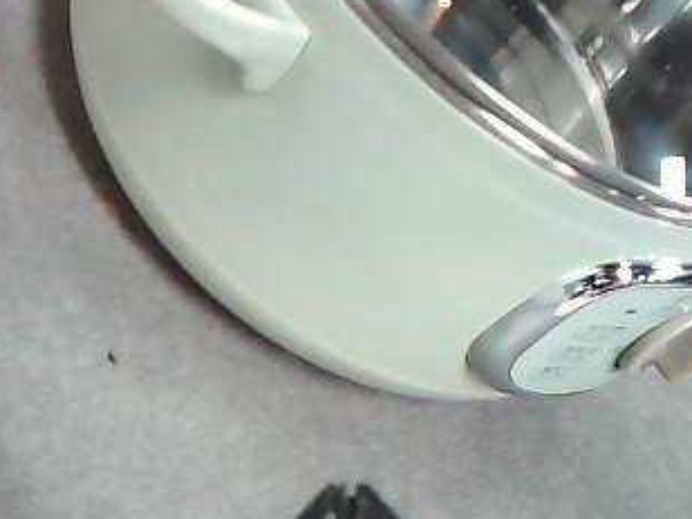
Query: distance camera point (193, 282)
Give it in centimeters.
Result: approximately 34.7 centimeters
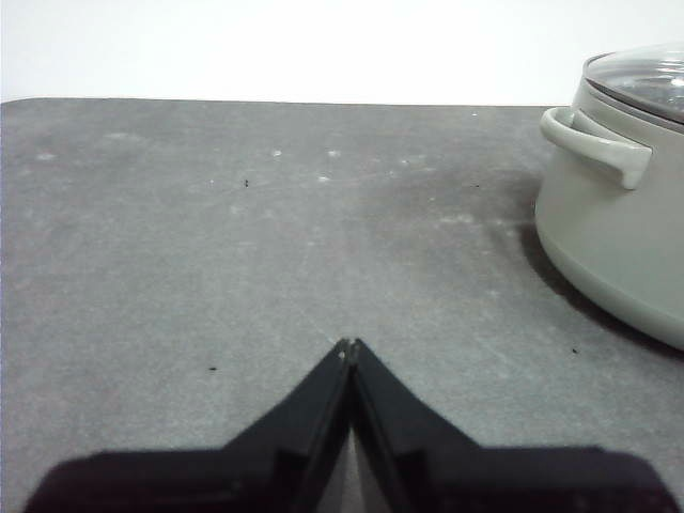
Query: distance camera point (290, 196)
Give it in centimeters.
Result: approximately 46.0 centimeters
